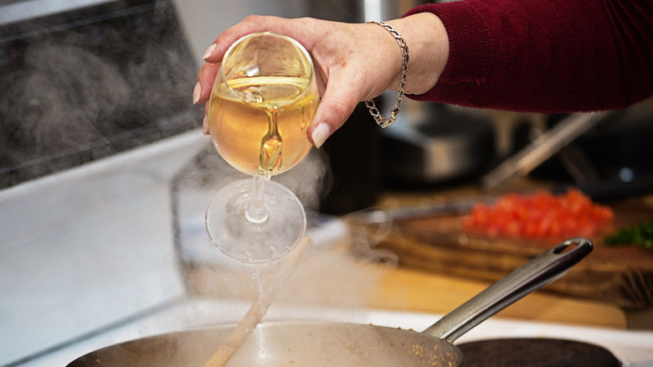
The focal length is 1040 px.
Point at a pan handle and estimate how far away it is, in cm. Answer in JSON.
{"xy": [512, 287], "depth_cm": 83.9}
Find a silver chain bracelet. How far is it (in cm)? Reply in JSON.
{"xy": [402, 82], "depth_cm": 79.7}
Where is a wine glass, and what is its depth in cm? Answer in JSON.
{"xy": [261, 144], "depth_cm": 68.2}
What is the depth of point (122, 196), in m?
0.984
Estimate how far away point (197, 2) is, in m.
1.004
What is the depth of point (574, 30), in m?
0.900
